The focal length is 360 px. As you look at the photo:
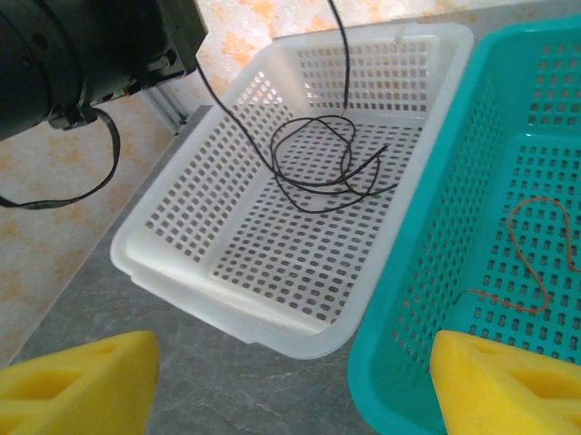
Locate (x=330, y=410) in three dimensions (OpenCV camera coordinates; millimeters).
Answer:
(30, 160, 289)

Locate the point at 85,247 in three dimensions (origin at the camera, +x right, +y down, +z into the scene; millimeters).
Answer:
(-356, 57, 601)

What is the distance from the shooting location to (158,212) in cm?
37.5

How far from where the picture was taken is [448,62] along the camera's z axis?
0.348 meters

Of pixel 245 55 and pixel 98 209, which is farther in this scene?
pixel 98 209

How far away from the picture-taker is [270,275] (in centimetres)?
37.8

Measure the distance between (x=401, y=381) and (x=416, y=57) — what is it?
0.322 m

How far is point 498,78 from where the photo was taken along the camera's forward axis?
322 mm

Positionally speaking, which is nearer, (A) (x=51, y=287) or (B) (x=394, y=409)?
(B) (x=394, y=409)

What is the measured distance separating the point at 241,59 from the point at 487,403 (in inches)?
21.47

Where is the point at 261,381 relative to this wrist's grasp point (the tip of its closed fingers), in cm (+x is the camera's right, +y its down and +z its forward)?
(-3.0, 11.8, 23.0)

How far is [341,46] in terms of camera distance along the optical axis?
0.417 m

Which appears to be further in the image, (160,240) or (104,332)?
(104,332)

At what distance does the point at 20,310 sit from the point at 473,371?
2.148ft

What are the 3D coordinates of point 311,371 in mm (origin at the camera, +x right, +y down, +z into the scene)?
(16, 138, 312)

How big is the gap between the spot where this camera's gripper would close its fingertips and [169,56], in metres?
0.160

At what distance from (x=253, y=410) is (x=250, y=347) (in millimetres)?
56

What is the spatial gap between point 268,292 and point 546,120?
0.326 metres

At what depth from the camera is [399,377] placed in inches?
8.81

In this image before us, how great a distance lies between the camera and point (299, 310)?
344 mm

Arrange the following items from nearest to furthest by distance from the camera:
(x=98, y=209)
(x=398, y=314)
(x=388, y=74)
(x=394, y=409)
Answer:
(x=394, y=409) → (x=398, y=314) → (x=388, y=74) → (x=98, y=209)

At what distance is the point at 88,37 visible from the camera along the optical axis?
0.159m

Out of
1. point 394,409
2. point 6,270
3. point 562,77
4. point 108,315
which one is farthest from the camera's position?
point 6,270

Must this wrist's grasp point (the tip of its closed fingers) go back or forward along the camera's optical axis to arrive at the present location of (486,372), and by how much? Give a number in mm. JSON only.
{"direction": "back", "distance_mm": 25}

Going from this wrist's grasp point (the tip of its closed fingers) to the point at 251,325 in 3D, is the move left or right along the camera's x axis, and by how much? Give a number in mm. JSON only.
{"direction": "left", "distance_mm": 30}

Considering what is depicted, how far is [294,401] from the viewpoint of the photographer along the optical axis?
11.91 inches

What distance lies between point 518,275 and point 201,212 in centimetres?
32.1
